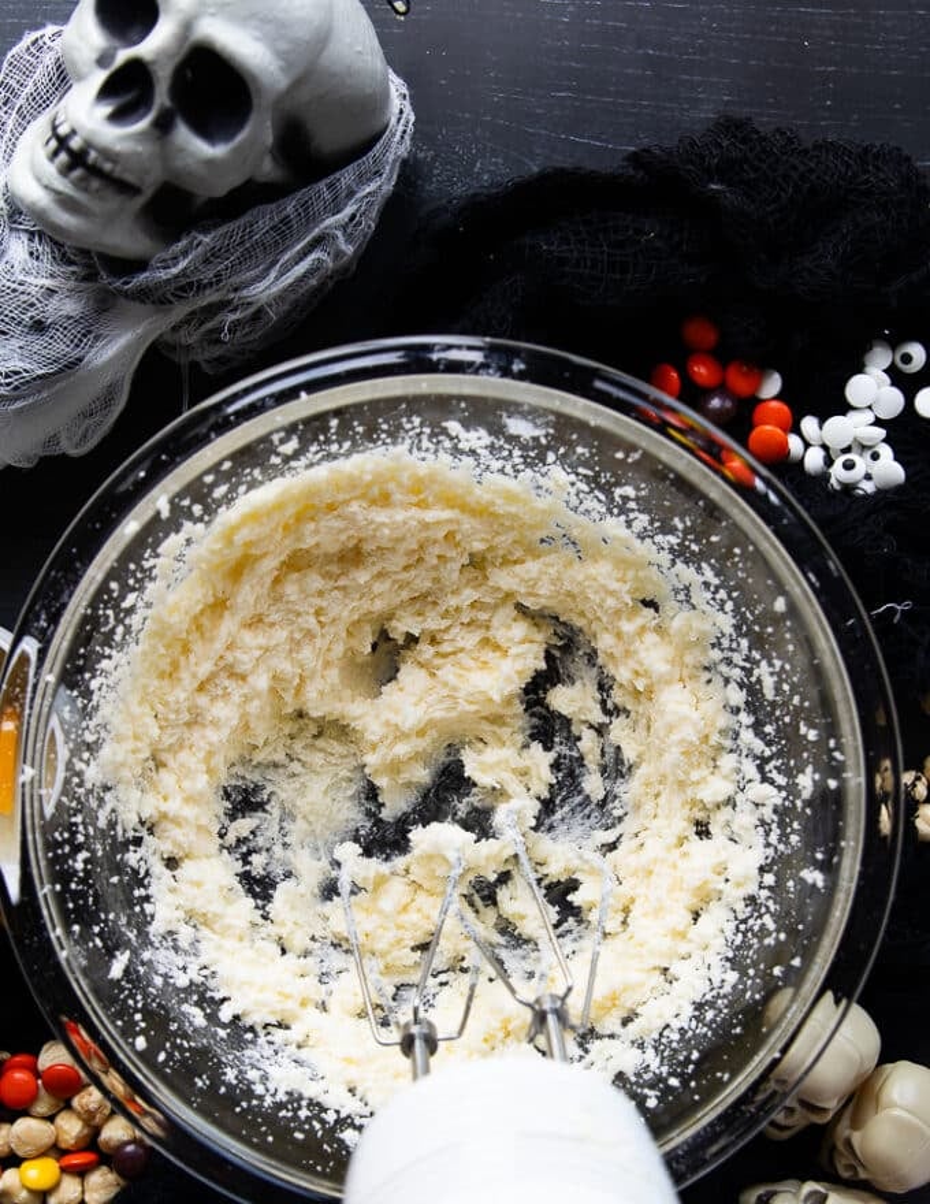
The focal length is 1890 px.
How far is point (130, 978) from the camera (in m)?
0.539
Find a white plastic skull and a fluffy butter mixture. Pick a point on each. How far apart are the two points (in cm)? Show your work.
White plastic skull: at (828, 1065), depth ≈ 54.9 cm
Fluffy butter mixture: at (419, 764), depth ≈ 58.9 cm
Gap in the image plane ≈ 14.6 cm
Depth gap = 58.9 − 54.9 = 4.0 cm
Straight-line distance = √(gap in the image plane² + depth gap²) = √(14.6² + 4.0²) = 15.1 cm
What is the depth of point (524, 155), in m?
0.591
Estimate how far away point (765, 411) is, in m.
0.586
